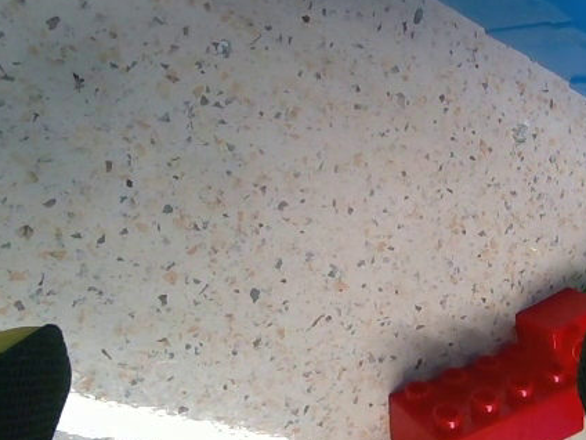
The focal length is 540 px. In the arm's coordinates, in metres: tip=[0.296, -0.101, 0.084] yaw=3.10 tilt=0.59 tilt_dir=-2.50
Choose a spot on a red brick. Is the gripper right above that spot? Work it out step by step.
Red brick: at (496, 401)
Going straight down, the gripper lands at: (208, 251)
Offset right in the image ~ 0.091 m
Offset up in the image ~ -0.058 m
Image right, in the arm's axes = (cos(yaw), sin(yaw)) = (cos(3.10), sin(3.10)) = (-0.999, 0.042)
Image up, in the arm's axes = (-sin(yaw), cos(yaw)) = (-0.042, -0.999)
Move = offset right * image right + offset up * image up = 0.091 * (-0.999, 0.042) + (-0.058) * (-0.042, -0.999) = (-0.088, 0.062) m
Target = tip + move = (0.296, -0.101) + (-0.088, 0.062) = (0.208, -0.039) m
Length of the move = sqrt((-0.088)**2 + 0.062**2) = 0.108 m
Lined up (within 0.02 m)? 0.108 >= 0.02, so no
